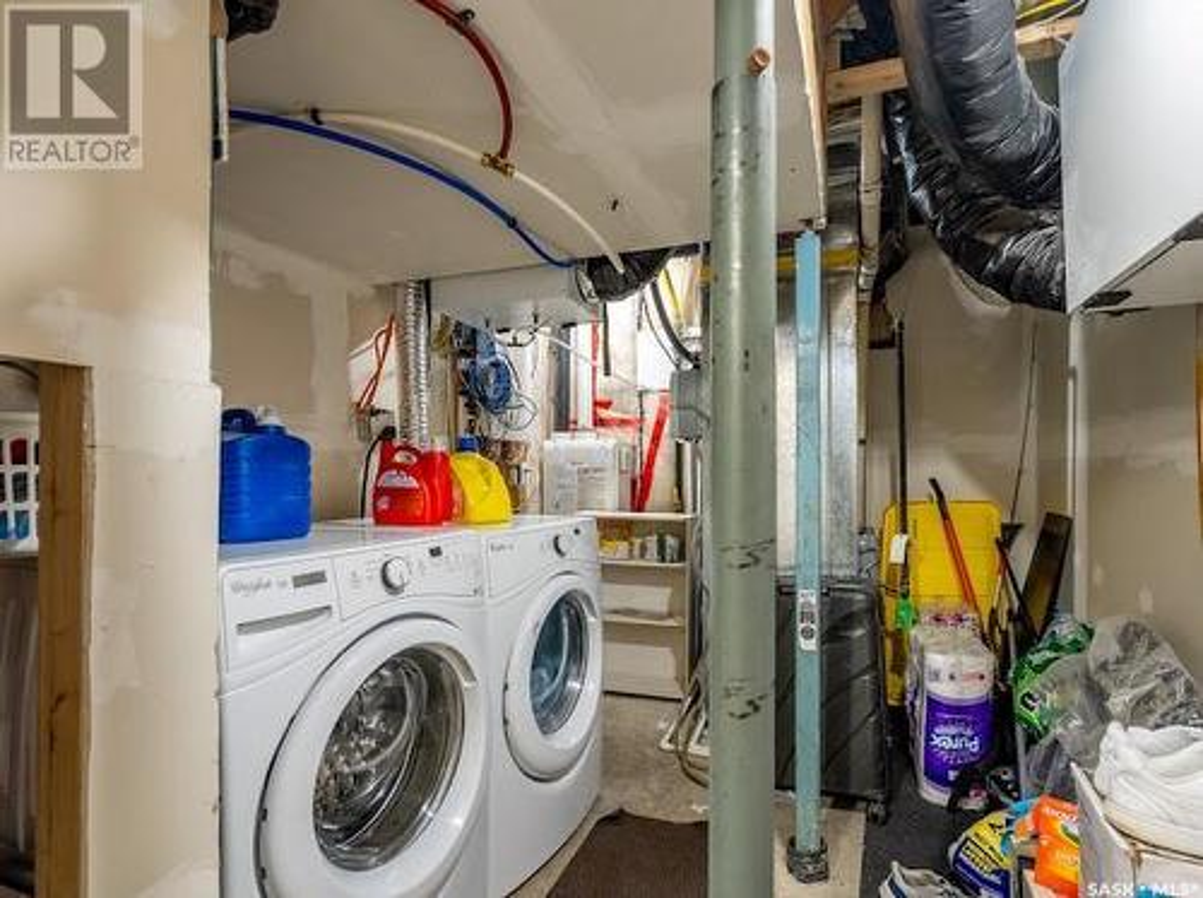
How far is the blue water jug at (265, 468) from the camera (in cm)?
141.0
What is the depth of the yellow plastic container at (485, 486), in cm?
196.9
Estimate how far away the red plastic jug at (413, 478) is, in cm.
184.4
